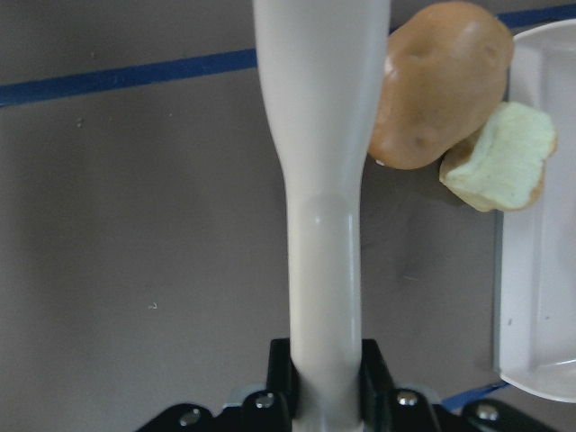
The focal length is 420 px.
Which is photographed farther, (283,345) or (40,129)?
(40,129)

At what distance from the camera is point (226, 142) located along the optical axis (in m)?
0.217

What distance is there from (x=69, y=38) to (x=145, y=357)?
16.5cm

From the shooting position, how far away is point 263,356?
0.773 feet

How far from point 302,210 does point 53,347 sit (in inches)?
6.52

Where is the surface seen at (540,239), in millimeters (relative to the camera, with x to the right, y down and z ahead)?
(159, 14, 265)

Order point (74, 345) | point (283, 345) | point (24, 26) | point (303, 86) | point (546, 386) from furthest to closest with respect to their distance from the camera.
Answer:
point (546, 386) > point (74, 345) > point (24, 26) > point (283, 345) > point (303, 86)

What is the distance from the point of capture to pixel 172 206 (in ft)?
0.710

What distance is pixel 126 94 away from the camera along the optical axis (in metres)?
0.205

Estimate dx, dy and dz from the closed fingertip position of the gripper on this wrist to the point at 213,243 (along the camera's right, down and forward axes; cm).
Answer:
(-5.3, -4.4, 6.3)

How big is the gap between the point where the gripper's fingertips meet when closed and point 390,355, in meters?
0.104

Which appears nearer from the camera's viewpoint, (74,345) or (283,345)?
(283,345)

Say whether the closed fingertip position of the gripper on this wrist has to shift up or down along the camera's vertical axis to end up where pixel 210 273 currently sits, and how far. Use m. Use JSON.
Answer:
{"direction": "up", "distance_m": 0.028}

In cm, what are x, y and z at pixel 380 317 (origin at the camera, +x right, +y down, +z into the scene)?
(5.3, 5.9, 24.6)

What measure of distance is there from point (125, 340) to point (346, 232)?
0.496ft

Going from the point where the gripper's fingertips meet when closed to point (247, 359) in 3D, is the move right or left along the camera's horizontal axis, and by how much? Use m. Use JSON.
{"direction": "left", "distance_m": 0.037}

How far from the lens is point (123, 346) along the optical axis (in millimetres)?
220

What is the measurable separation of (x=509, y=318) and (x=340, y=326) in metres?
0.190

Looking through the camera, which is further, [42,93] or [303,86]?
[42,93]

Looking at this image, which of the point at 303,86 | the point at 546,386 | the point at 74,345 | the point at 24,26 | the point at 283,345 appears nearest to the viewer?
the point at 303,86

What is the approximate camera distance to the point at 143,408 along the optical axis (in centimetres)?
22.6

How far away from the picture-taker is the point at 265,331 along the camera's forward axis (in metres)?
0.235

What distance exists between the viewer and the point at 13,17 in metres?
0.192

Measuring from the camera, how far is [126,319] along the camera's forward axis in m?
0.219

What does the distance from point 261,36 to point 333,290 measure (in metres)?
0.079

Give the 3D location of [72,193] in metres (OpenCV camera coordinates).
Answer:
(-0.108, -0.012, 0.206)

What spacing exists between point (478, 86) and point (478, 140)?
0.106 ft
